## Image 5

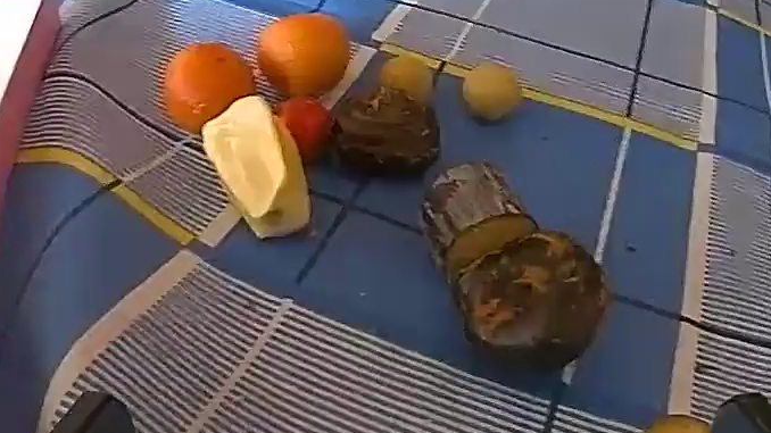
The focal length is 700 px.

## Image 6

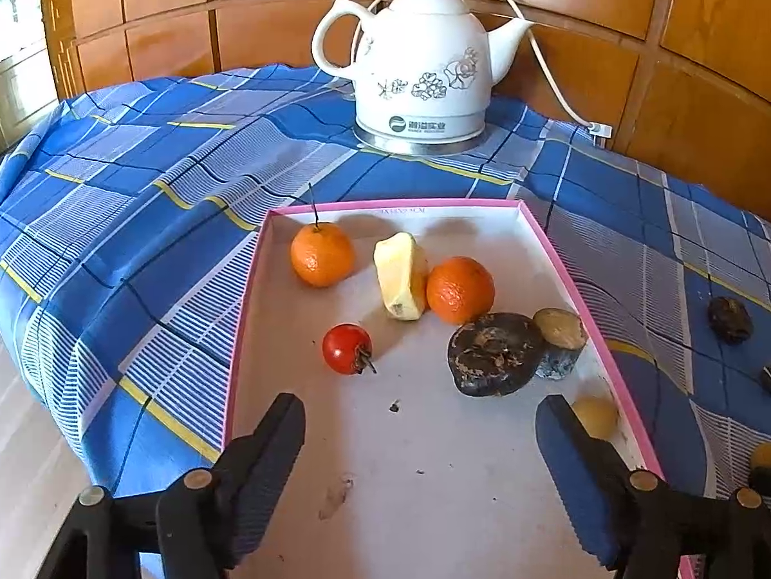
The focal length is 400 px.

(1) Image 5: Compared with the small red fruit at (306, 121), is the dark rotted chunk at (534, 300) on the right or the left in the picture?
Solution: Right.
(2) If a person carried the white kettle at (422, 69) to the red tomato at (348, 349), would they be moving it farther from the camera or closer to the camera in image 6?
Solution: Closer.
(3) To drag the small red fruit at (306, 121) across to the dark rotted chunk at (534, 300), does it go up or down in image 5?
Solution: Down.
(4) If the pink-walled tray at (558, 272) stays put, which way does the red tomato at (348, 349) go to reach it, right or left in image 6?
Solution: Right.
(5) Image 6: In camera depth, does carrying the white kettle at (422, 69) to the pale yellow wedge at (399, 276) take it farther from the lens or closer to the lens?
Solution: Closer.
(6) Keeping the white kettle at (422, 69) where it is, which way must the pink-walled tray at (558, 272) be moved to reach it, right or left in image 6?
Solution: Left.
